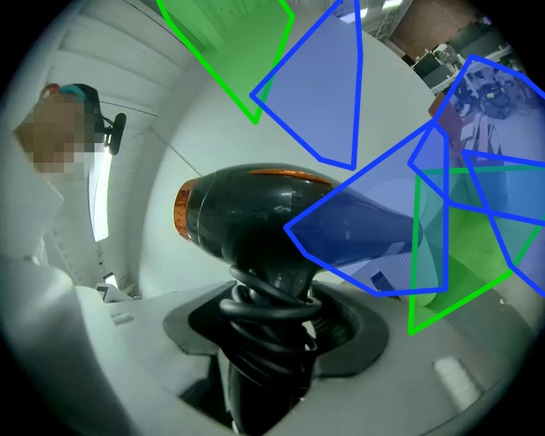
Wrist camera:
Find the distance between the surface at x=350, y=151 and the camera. 0.676 metres
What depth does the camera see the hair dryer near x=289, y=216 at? 0.074 metres
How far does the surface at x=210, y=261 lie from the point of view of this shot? 1.117 metres
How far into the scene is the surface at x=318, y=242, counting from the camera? 0.079 metres
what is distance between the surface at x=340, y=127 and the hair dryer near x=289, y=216 0.903 metres
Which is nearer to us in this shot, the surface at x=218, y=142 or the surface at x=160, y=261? The surface at x=218, y=142
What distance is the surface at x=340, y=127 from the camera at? 0.648 metres
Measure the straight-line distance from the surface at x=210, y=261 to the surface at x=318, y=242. 1.274 metres
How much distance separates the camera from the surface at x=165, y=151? 0.915 metres
